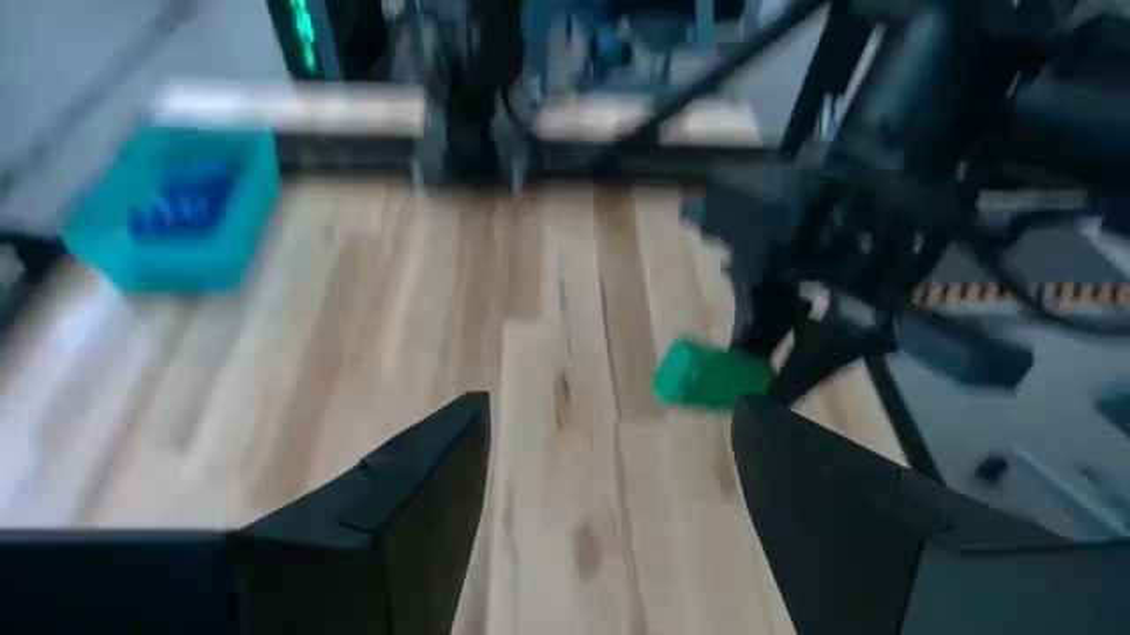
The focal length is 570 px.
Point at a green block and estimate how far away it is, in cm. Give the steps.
Position in the image: (708, 373)
Endpoints: (705, 408), (721, 349)
Size in the image = sqrt((721 - 705)^2 + (408 - 349)^2) = 61 px
Physical size: about 3.3 cm
Distance = focal length * physical size / size in the image = 570 * 3.3 / 61 = 30.8 cm
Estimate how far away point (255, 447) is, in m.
0.418
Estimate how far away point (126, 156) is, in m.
0.538
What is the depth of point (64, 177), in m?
1.979
